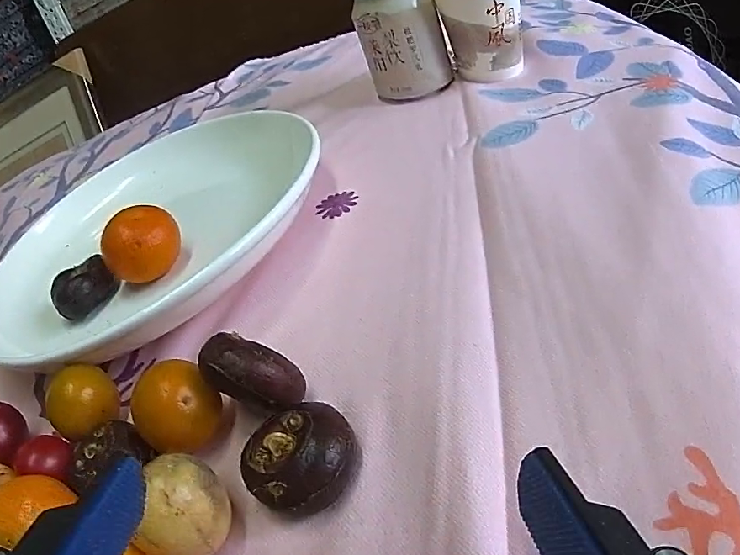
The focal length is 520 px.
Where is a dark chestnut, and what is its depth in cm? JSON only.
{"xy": [299, 461], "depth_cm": 16.0}
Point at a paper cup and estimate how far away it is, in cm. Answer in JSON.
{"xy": [478, 2], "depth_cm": 30.5}
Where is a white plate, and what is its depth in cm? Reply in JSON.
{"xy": [235, 180], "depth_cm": 35.7}
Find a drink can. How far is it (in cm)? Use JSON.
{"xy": [398, 24], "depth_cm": 33.3}
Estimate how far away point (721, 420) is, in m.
0.13
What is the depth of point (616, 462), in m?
0.14
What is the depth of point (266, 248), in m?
0.24
